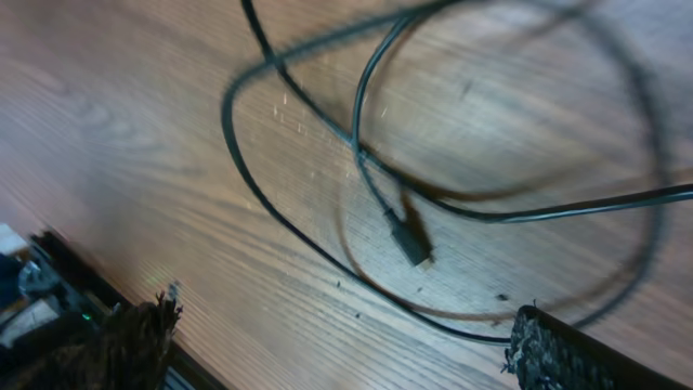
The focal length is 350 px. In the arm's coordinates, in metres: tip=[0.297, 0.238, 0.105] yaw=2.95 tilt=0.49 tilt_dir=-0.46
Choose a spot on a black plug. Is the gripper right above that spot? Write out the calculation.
Black plug: pixel (413, 247)
Where the gripper would land: (437, 204)
Gap right in the image ≈ -0.010 m
Gap up in the image ≈ -0.026 m
Image right, in the arm's axes = (cos(yaw), sin(yaw)) = (cos(2.95), sin(2.95)) = (-0.982, 0.190)
Image up, in the arm's axes = (-sin(yaw), cos(yaw)) = (-0.190, -0.982)
Move = gap right × image right + gap up × image up = -0.010 × (-0.982, 0.190) + (-0.026) × (-0.190, -0.982) = (0.015, 0.024) m
Target = tip + move = (0.297, 0.238) + (0.015, 0.024) = (0.312, 0.262) m
Length of the move = √(0.015² + 0.024²) = 0.028 m
Lined up (within 0.02 m)? 0.028 ≥ 0.02, so no
